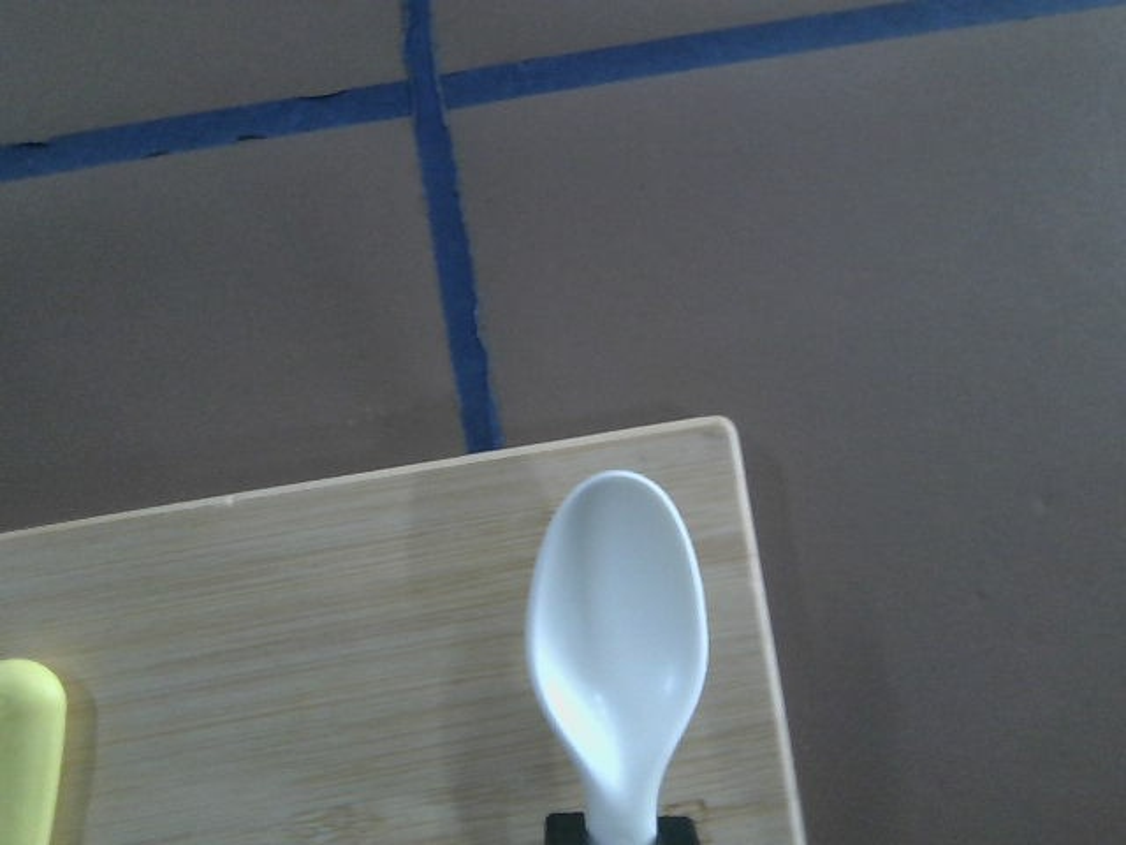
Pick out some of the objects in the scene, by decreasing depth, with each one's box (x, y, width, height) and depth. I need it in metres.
- wooden board: [0, 419, 802, 426]; 0.193 m
- yellow plastic object: [0, 658, 67, 187]; 0.186 m

